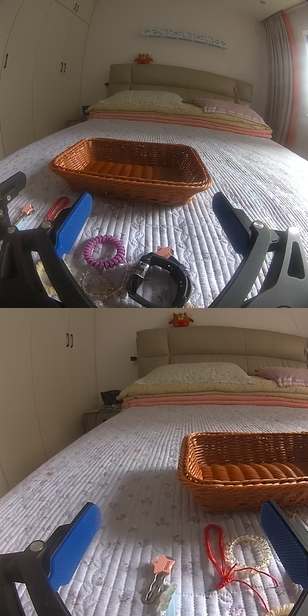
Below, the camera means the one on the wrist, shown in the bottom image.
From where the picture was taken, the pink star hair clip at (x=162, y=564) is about 0.178 m away.
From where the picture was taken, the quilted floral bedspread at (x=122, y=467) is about 0.404 m away.
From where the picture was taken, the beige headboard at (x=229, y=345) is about 1.387 m away.
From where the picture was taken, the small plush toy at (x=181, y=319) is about 1.453 m away.
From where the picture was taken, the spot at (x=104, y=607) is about 0.143 m away.
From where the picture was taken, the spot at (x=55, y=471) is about 0.415 m away.
